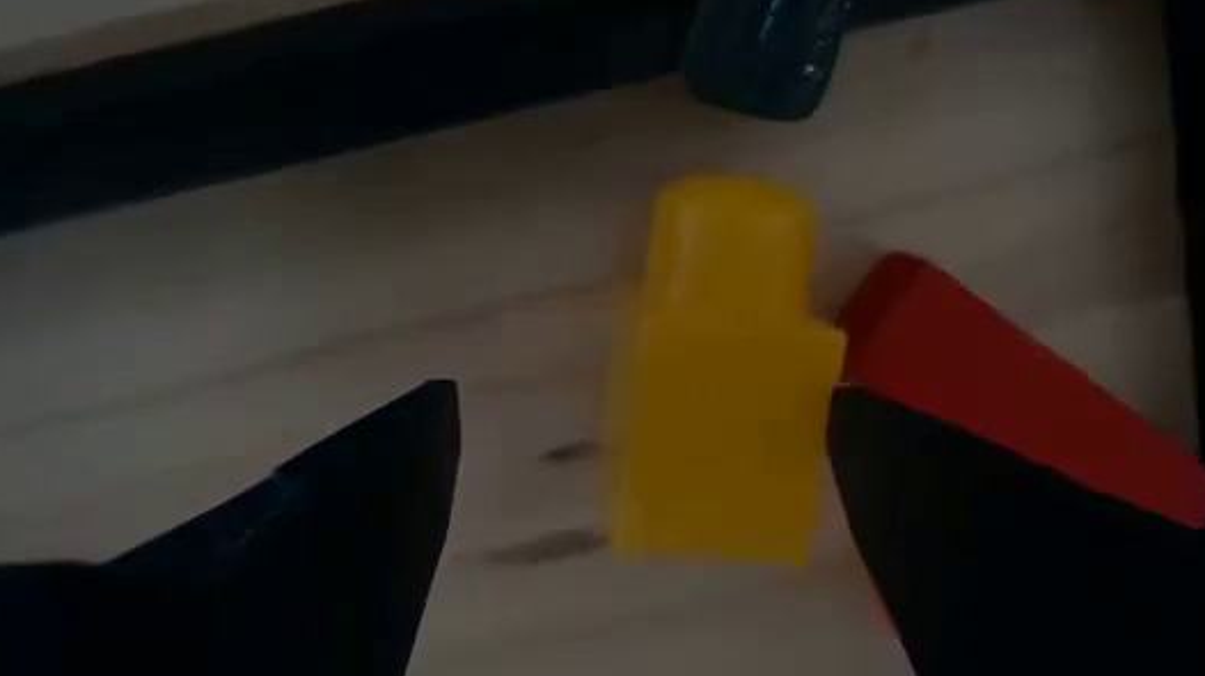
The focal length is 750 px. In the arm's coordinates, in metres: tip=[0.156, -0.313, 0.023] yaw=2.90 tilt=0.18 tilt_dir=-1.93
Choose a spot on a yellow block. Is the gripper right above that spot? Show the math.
Yellow block: at (722, 379)
Going straight down, the gripper lands at: (654, 413)
Error right in the image ≈ 0.009 m
Error up in the image ≈ 0.005 m
Image right, in the arm's axes = (cos(yaw), sin(yaw)) = (cos(2.90), sin(2.90)) = (-0.971, 0.239)
Image up, in the arm's axes = (-sin(yaw), cos(yaw)) = (-0.239, -0.971)
Move = error right × image right + error up × image up = 0.009 × (-0.971, 0.239) + 0.005 × (-0.239, -0.971) = (-0.010, -0.003) m
Goal = tip + move = (0.156, -0.313) + (-0.010, -0.003) = (0.146, -0.316) m
Length of the move = √((-0.010)² + (-0.003)²) = 0.010 m
Lined up (within 0.02 m)? 0.010 < 0.02, so yes
